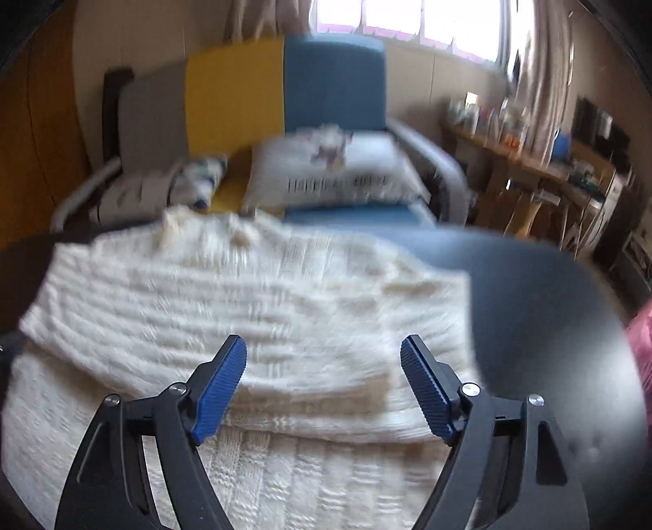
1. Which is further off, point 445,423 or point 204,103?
Point 204,103.
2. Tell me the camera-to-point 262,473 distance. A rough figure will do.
~11 centimeters.
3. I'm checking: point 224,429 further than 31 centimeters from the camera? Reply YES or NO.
NO.
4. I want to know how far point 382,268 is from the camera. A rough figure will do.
~21 centimeters.
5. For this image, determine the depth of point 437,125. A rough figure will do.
~101 centimeters.
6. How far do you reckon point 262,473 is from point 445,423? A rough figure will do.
~11 centimeters.
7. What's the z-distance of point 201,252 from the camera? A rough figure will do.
~24 centimeters.
